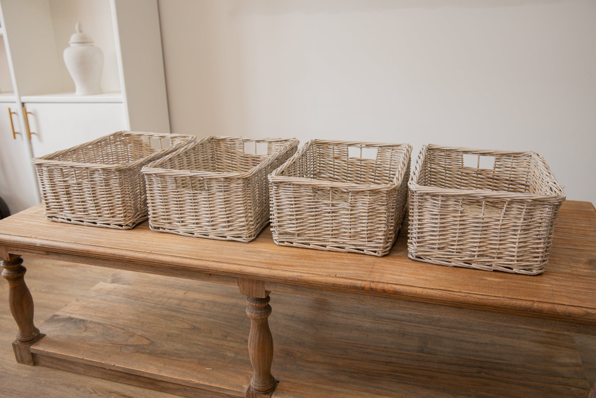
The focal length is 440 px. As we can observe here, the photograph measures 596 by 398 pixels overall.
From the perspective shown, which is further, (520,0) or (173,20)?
(173,20)

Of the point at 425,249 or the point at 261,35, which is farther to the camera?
the point at 261,35

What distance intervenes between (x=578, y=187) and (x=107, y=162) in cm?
246

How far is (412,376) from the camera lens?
171 cm

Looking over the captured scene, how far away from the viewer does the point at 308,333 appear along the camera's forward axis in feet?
6.53

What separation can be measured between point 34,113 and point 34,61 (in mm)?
372

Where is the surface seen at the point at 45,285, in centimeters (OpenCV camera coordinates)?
(-149, 51, 262)

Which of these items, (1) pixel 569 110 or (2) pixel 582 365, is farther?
(1) pixel 569 110

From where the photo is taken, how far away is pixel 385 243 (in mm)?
1431

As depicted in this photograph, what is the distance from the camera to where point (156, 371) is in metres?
1.72

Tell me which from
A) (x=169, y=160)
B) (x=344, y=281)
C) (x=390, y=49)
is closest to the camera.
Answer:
(x=344, y=281)

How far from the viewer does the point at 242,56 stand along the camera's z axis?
8.84ft

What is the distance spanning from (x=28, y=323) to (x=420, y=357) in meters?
1.64

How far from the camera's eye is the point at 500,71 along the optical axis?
7.67 feet

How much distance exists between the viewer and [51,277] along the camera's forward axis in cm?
271

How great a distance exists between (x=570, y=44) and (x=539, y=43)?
140 mm

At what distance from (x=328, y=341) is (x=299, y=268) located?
2.29 feet

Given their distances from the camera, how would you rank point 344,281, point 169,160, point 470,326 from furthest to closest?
point 470,326
point 169,160
point 344,281

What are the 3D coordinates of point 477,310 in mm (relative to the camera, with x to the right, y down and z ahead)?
(504, 314, 1251)

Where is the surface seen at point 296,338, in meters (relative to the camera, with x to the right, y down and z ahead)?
(-0.01, 0.61, 1.95)

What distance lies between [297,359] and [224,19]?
196cm

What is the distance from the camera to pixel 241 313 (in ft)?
6.98

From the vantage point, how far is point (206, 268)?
142 cm
